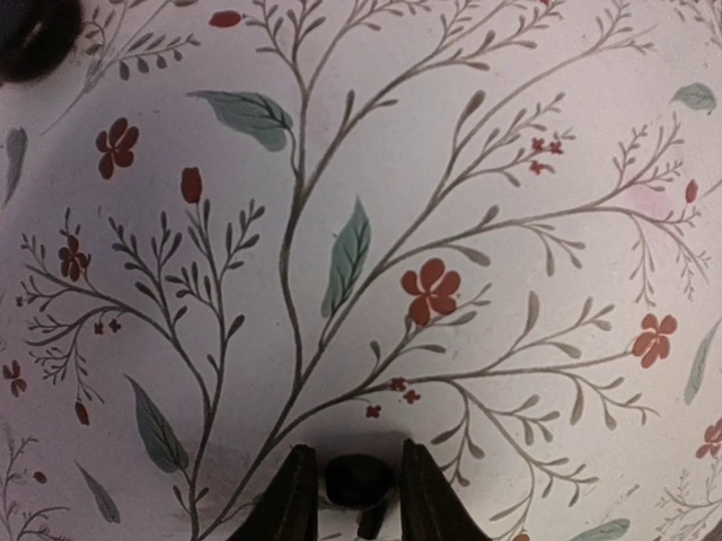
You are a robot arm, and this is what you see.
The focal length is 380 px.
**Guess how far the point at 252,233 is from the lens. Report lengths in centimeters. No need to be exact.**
about 9 cm

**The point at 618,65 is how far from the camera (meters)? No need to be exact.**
about 0.09 m

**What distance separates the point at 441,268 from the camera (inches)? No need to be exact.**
about 4 in

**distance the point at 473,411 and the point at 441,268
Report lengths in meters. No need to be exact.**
about 0.04 m

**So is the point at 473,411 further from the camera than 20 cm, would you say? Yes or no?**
no

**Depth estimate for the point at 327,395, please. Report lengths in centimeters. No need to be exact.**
about 9 cm

